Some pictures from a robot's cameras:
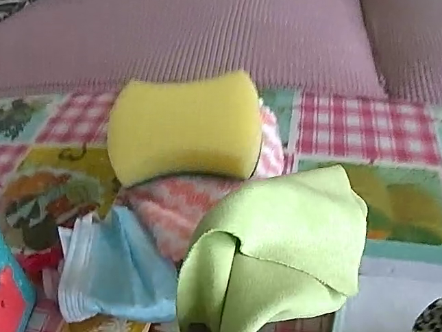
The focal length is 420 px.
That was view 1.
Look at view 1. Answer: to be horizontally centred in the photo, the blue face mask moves right.
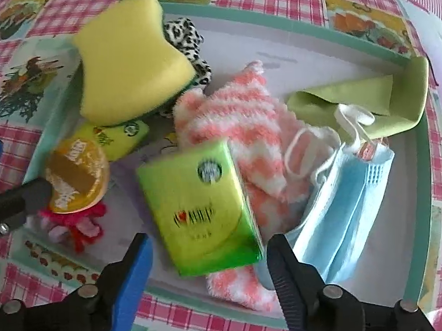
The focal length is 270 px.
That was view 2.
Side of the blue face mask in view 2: right.
